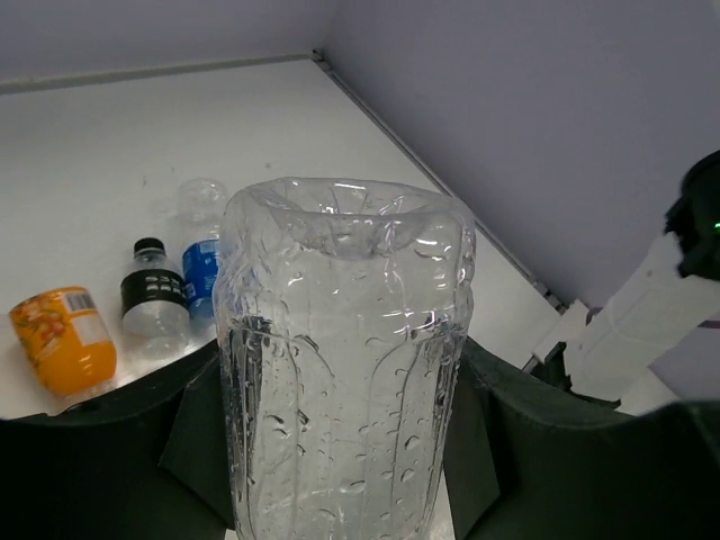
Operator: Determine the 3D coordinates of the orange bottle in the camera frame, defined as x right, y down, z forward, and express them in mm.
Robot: (-260, 42, 372)
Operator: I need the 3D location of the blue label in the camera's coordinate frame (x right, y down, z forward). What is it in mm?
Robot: (-174, -22, 472)
